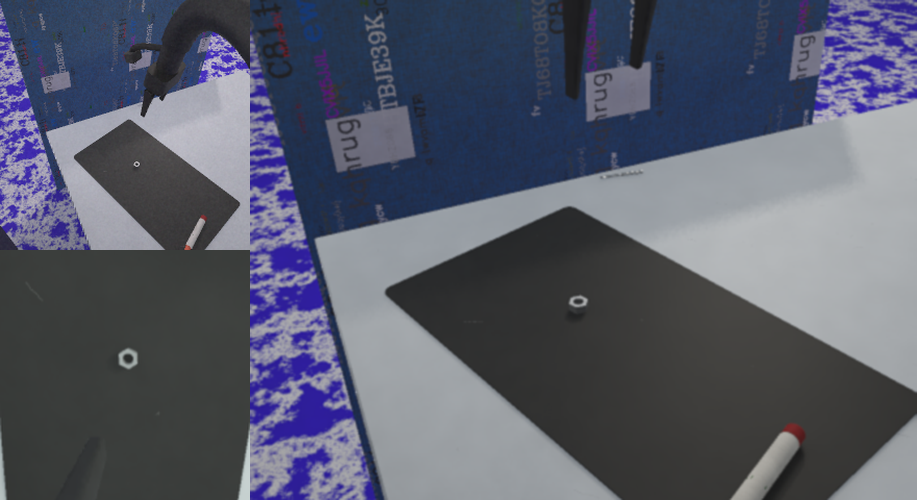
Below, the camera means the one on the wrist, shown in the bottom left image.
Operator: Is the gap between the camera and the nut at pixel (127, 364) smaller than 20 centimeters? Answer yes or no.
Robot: no
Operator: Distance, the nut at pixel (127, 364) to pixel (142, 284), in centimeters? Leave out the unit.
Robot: 7.2
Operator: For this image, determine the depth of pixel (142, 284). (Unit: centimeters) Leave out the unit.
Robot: 32.5
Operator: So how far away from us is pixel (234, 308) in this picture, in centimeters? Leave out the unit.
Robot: 32.1
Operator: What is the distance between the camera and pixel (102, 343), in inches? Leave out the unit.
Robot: 13.4
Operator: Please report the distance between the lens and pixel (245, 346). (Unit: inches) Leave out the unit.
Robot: 12.9
